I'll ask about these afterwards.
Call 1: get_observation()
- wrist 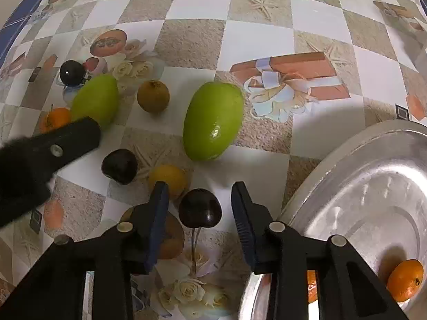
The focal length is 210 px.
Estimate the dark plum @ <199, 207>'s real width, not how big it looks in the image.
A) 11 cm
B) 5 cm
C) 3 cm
C
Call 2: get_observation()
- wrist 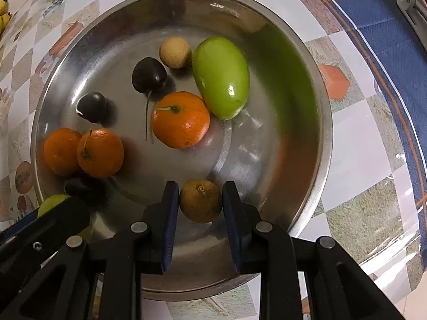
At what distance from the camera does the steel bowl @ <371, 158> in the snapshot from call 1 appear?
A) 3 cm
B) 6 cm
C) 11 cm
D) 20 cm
C
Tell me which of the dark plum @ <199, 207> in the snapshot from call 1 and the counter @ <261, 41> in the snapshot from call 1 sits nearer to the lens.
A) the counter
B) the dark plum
B
